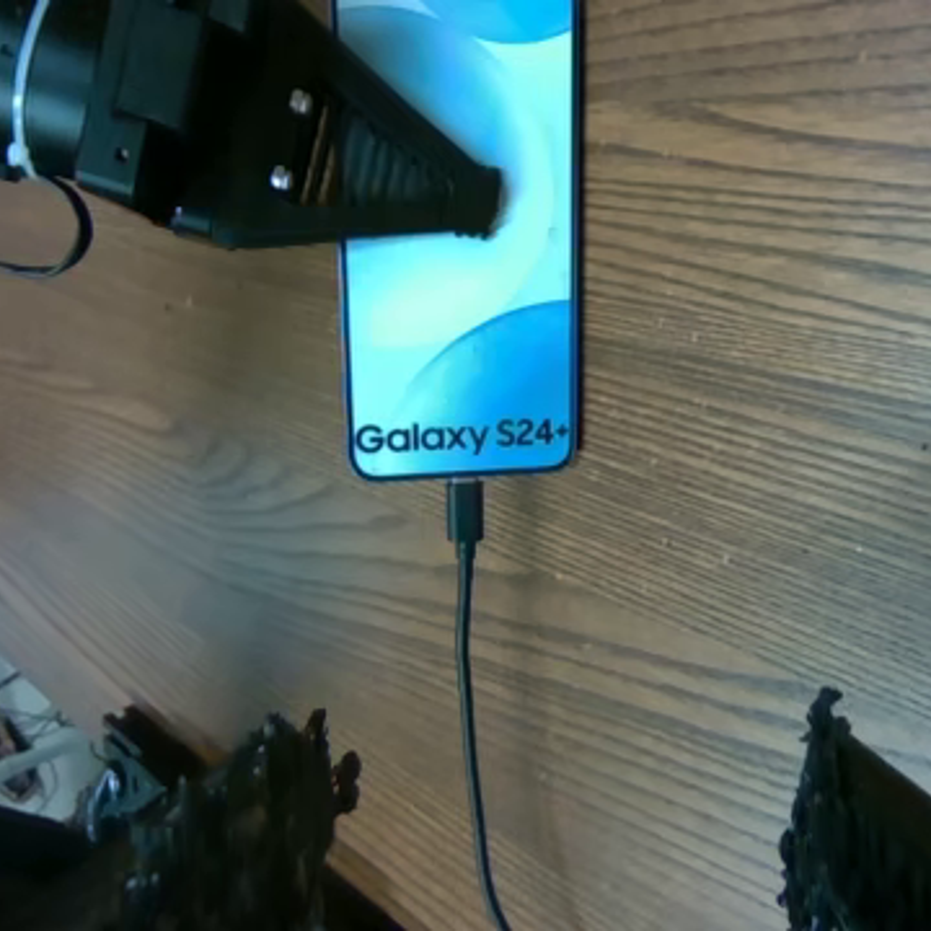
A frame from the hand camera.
Distance from the end of the fingers to the phone located at x=461, y=306, please. Round it. Tell me briefly.
Answer:
It's 0.20 m.
